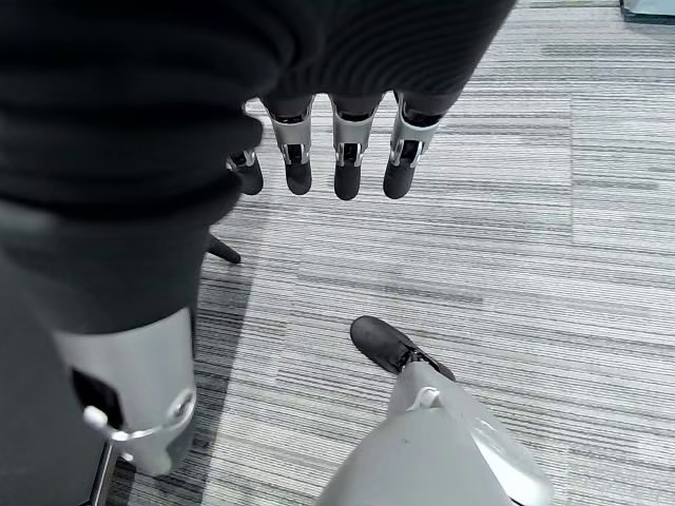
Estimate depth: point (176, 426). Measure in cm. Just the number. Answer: 8.3
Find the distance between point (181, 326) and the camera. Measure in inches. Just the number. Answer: 3.0
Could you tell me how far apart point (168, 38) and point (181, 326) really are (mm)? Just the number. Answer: 56
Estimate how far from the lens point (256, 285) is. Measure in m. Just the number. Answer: 0.645
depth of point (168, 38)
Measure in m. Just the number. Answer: 0.048
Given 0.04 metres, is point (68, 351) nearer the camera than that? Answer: no
